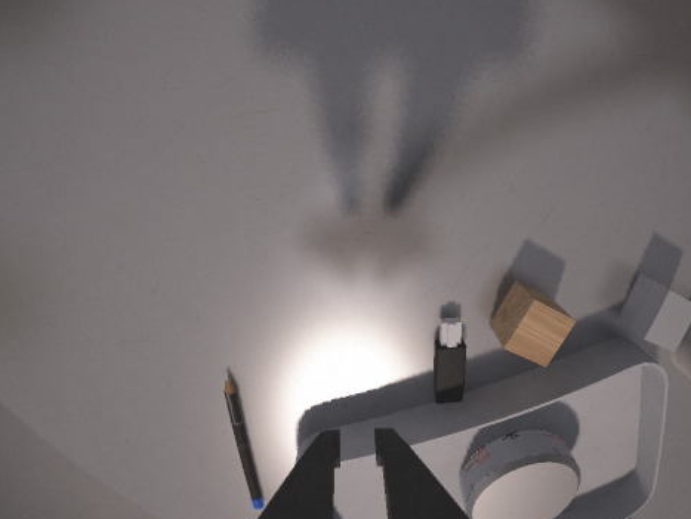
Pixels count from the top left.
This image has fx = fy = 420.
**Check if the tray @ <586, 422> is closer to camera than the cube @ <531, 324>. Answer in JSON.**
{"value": false}

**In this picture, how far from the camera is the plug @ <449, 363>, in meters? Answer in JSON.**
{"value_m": 0.237}

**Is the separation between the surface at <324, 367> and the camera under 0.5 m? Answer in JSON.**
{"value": true}

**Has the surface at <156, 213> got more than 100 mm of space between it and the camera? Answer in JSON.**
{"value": true}

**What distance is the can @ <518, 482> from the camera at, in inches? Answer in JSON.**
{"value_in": 9.1}

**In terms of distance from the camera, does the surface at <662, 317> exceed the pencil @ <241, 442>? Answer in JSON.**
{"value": false}

